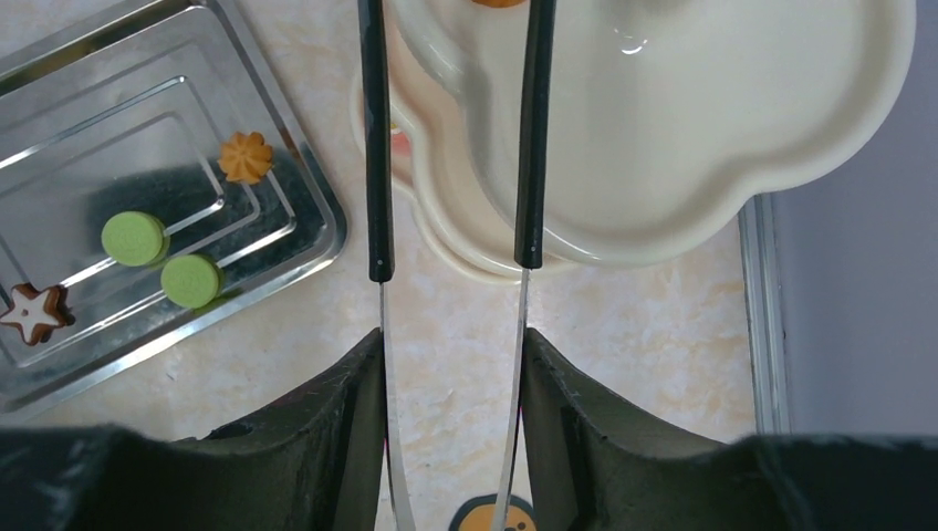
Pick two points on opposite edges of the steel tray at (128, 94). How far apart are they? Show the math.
True size ≈ 26.0 cm
Edge pixels: (35, 45), (182, 337)
Size in pixels = √((182 - 35)² + (337 - 45)²) = 327 px
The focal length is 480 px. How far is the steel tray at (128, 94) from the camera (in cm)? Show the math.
Distance from the camera = focal length × true size / size in pixels = 480 × 26.0 / 327 = 38.2 cm
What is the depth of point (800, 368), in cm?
45.7
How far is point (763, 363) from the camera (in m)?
0.452
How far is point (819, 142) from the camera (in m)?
0.187
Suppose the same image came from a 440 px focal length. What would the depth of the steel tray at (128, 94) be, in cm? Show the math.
Distance from the camera = focal length × true size / size in pixels = 440 × 26.0 / 327 = 35.0 cm
